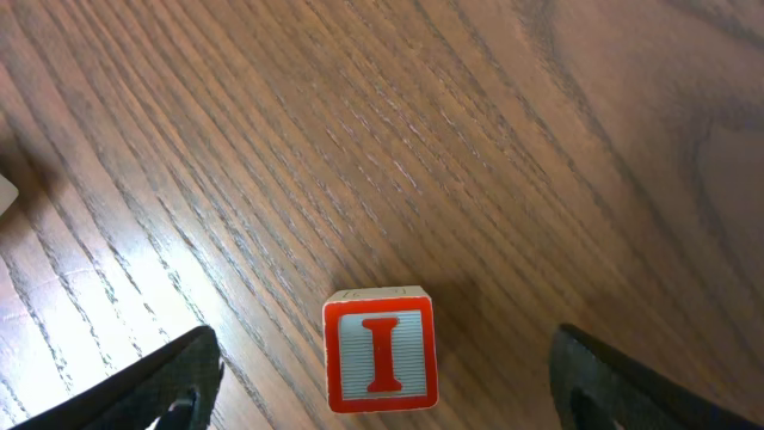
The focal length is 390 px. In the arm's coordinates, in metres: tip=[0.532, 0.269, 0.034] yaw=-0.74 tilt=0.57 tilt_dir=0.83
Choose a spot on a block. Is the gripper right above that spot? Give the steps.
Block: at (377, 318)
Where the gripper would land: (377, 350)
Offset right in the image ≈ 0.000 m
Offset up in the image ≈ 0.008 m
Image right, in the arm's axes = (cos(yaw), sin(yaw)) = (cos(-0.74), sin(-0.74)) = (0.738, -0.674)
Image up, in the arm's axes = (-sin(yaw), cos(yaw)) = (0.674, 0.738)
Move = offset right × image right + offset up × image up = 0.000 × (0.738, -0.674) + 0.008 × (0.674, 0.738) = (0.005, 0.006) m
Goal = tip + move = (0.532, 0.269) + (0.005, 0.006) = (0.537, 0.275) m
Length of the move = √(0.005² + 0.006²) = 0.008 m
Lined up (within 0.02 m)? 0.008 < 0.02, so yes
